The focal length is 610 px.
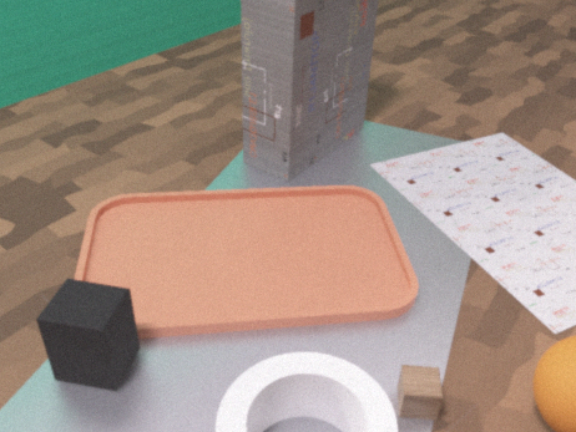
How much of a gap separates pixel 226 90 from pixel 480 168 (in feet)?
1.22

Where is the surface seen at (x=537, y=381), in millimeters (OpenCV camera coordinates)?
(175, 116, 415)

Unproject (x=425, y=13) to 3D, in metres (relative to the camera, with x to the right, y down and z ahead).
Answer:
(0.272, -0.402, 1.190)

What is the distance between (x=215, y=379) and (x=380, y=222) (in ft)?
0.82

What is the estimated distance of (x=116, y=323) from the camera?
428mm

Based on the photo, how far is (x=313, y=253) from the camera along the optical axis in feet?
1.89

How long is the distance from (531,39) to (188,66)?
2.059 feet

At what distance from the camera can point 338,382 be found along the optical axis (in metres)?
0.40

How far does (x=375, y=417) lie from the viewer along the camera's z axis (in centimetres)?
37.8

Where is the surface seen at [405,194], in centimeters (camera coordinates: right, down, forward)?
(13.1, -2.4, 66.8)

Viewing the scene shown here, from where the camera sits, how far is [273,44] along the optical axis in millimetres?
601

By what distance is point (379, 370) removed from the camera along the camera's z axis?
46.9 cm

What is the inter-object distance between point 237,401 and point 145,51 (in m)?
0.70

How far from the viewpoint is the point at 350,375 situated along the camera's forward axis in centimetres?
40.5

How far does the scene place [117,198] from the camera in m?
0.63

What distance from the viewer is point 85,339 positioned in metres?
0.42
